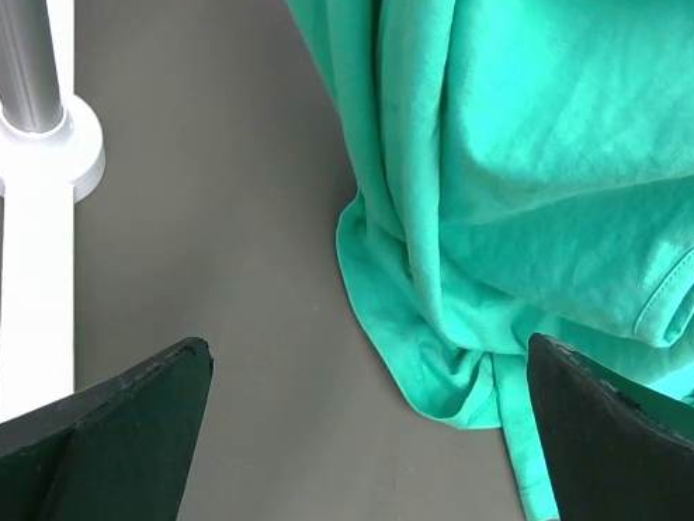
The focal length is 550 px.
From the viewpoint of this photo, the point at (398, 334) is 319mm away.
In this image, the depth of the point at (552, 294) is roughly 222mm.
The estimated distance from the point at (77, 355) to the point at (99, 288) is 35mm.
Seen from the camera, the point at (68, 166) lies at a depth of 265mm.
